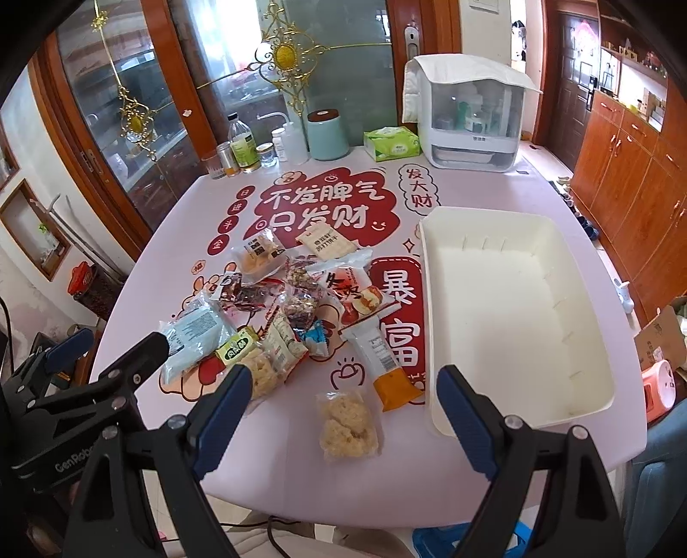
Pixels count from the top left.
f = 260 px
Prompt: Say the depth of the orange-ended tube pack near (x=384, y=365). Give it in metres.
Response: 0.312 m

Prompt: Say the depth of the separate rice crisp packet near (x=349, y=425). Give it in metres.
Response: 0.267 m

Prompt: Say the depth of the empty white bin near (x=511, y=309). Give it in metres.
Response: 0.342 m

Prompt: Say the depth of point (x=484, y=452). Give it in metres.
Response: 0.066 m

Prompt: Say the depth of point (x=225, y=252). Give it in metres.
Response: 0.508 m

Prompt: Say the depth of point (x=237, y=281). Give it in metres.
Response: 0.431 m

